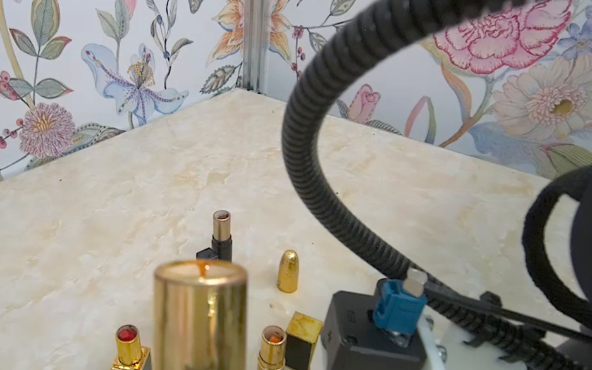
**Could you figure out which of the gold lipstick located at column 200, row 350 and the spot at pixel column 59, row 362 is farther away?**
the spot at pixel column 59, row 362

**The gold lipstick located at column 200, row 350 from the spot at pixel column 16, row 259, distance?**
17.2 inches

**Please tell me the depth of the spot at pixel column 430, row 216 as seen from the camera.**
21.8 inches

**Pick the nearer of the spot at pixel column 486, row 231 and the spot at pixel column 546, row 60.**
the spot at pixel column 486, row 231

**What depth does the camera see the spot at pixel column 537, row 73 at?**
27.6 inches

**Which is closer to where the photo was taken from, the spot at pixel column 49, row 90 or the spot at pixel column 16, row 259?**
the spot at pixel column 16, row 259

